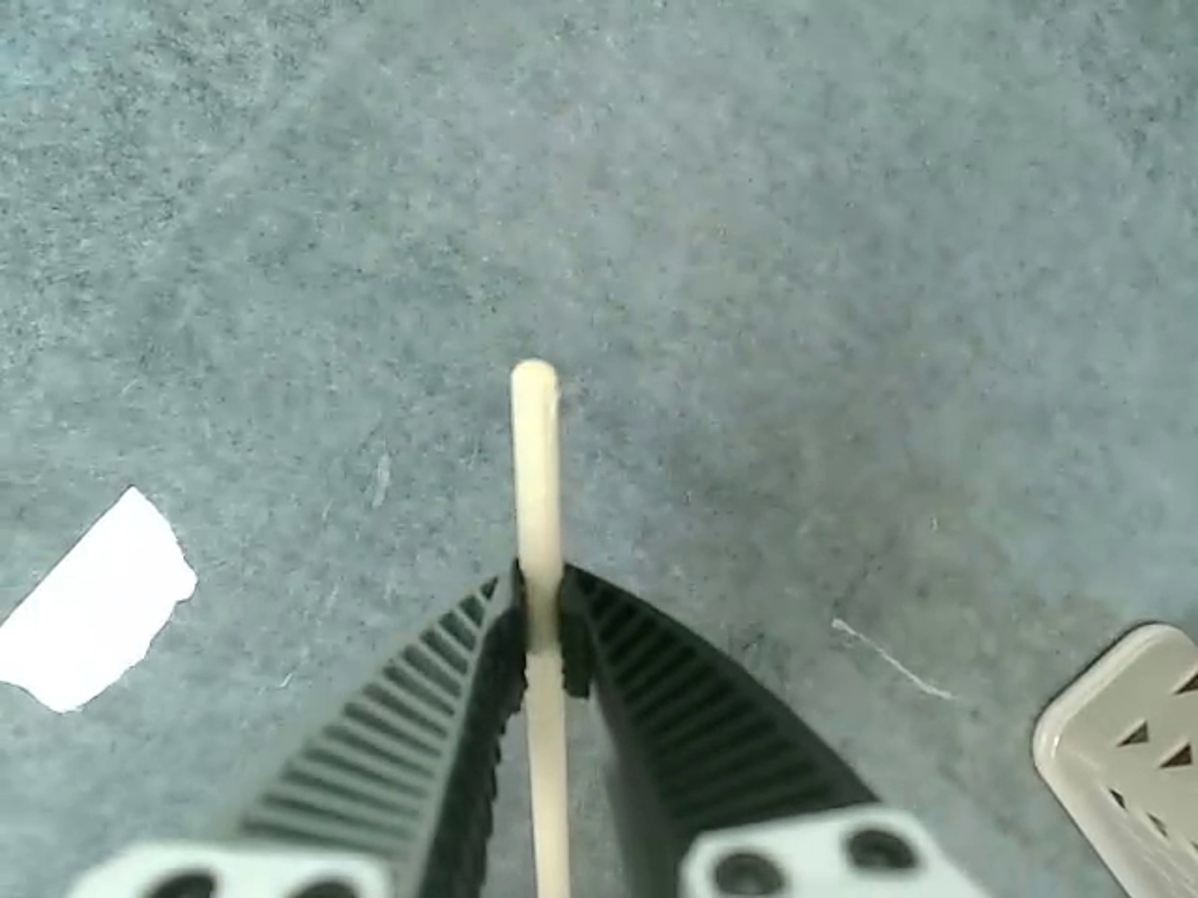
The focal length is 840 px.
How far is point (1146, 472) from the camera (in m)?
0.305
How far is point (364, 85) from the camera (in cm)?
24.0
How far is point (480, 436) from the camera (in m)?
0.255
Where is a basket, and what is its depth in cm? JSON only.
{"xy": [1133, 739], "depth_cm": 27.4}
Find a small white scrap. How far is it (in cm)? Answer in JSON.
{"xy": [96, 597], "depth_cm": 23.7}
